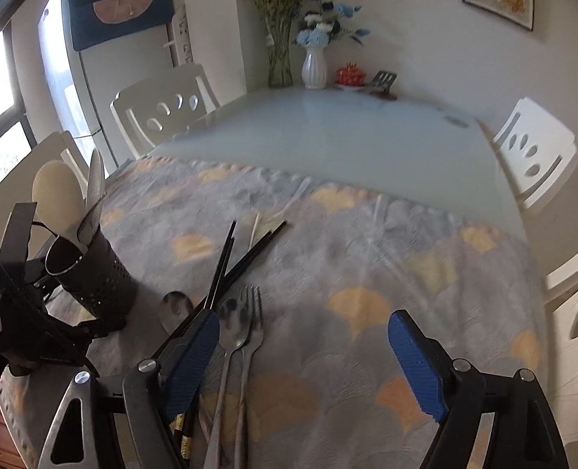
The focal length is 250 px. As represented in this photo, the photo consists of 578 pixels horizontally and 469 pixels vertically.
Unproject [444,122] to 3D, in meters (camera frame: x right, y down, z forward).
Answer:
(0.437, -0.329, 0.570)

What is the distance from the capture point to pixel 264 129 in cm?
52.1

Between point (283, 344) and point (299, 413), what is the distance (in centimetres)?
6.1

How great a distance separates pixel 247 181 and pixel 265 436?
0.317 metres

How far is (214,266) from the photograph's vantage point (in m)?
0.260

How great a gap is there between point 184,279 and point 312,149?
12.20 inches

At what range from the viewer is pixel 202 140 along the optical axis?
1.710ft

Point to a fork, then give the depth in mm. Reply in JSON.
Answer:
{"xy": [253, 313], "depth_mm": 220}

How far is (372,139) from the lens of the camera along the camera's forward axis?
46.2cm

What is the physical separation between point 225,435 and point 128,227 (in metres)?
0.307

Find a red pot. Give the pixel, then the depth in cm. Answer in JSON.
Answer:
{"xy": [352, 76], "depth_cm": 70.4}

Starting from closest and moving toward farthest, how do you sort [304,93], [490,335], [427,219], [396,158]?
[490,335] < [427,219] < [396,158] < [304,93]

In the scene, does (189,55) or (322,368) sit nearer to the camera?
(322,368)

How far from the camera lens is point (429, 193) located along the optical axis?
0.332 m

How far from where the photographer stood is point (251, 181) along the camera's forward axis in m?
0.361

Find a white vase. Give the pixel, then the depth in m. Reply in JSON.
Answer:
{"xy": [313, 68], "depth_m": 0.721}

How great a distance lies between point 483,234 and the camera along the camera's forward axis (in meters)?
0.254

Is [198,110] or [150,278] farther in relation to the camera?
[198,110]

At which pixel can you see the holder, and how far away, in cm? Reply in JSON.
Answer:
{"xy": [94, 276], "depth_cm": 17.8}

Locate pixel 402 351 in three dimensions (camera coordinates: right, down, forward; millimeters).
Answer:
(47, 48, 89)

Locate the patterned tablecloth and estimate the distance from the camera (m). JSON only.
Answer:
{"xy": [380, 244], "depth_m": 0.263}

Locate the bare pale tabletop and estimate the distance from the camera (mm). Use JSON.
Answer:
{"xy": [339, 129], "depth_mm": 502}

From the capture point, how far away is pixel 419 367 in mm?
72
